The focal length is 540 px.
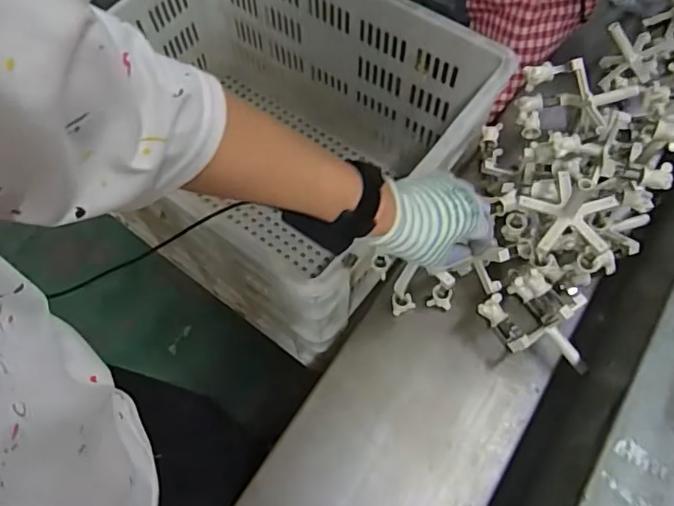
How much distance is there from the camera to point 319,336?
2.585 feet

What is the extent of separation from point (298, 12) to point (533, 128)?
0.476 meters

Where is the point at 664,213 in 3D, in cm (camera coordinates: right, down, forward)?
(43.2, -5.2, 71.9)

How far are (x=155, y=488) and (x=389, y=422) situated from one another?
11.43 inches

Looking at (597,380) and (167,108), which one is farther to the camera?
(597,380)

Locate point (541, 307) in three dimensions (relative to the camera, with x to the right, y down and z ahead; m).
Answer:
(0.274, 0.072, 0.725)

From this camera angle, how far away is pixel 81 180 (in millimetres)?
317

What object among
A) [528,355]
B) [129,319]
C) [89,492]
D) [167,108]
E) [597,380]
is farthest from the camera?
[129,319]

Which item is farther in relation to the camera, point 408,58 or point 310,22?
point 310,22

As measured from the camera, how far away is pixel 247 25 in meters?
1.075

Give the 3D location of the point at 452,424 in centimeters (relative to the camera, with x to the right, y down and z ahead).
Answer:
(13.9, 20.7, 65.4)

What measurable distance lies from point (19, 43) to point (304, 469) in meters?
0.557

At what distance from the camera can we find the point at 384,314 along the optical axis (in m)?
0.735

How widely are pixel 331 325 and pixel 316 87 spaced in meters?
0.640

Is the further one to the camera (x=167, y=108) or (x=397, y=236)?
(x=397, y=236)

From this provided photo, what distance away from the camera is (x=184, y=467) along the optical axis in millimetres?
568

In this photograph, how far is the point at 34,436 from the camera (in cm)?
22.8

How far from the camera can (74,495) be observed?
0.857ft

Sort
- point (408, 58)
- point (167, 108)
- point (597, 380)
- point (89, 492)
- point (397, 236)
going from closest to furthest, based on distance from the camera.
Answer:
1. point (89, 492)
2. point (167, 108)
3. point (397, 236)
4. point (597, 380)
5. point (408, 58)

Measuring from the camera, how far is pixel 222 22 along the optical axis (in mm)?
1086

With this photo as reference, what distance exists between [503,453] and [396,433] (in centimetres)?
13.4

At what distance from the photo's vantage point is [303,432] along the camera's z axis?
661 mm

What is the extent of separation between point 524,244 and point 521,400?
0.641 feet
